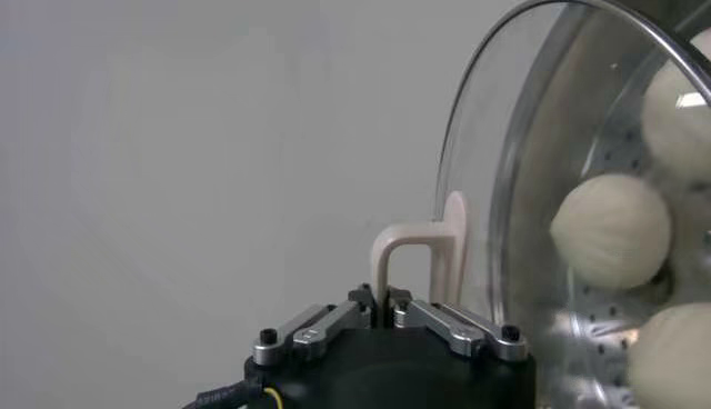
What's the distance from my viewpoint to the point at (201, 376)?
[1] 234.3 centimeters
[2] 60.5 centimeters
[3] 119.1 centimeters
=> 2
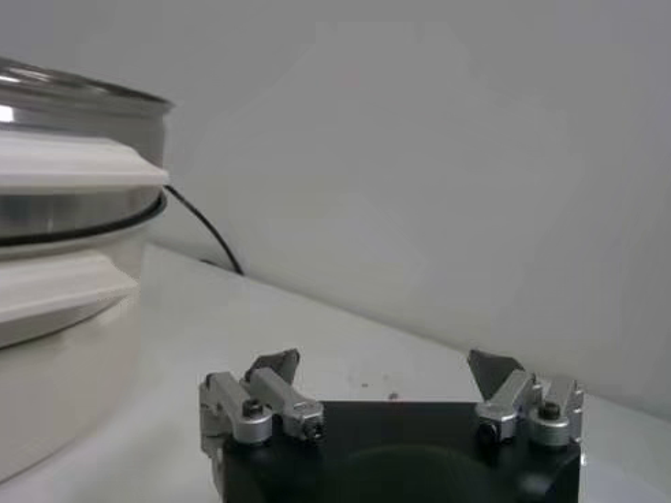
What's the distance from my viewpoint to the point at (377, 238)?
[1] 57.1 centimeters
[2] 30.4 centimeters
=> 1
